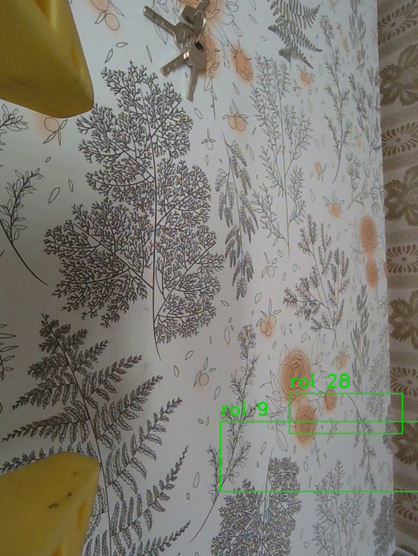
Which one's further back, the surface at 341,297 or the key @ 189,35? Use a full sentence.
Between the surface at 341,297 and the key @ 189,35, the object deeper in the scene is the surface at 341,297.
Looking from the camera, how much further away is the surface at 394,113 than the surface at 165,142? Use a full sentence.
The additional distance from the camera to the surface at 394,113, beyond the surface at 165,142, is 203 mm.
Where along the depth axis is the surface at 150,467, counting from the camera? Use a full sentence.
From the lens, the surface at 150,467 is about 183 mm away.
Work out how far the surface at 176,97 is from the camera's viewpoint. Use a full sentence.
Seen from the camera, the surface at 176,97 lies at a depth of 205 mm.
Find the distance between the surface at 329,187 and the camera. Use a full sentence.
The depth of the surface at 329,187 is 311 mm.
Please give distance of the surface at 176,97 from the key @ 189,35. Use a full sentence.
Between the surface at 176,97 and the key @ 189,35, the distance is 45 mm.
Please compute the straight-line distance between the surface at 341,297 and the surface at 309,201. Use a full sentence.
distance from the surface at 341,297 to the surface at 309,201 is roughly 94 mm
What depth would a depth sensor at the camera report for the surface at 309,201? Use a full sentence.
The distance from the camera to the surface at 309,201 comes out to 289 mm.
